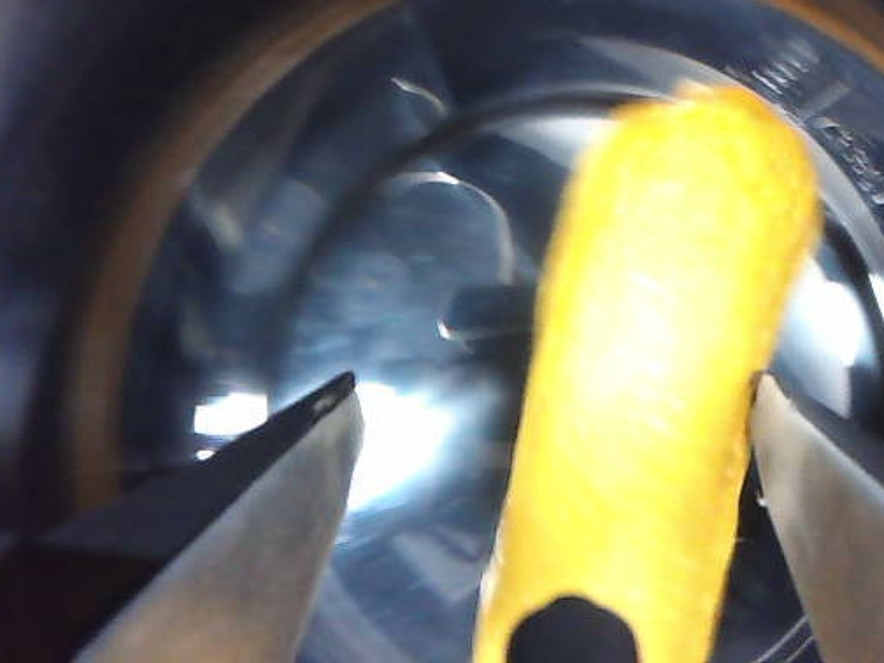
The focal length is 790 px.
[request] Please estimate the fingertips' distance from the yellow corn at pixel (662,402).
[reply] Close to 2.1 centimetres.
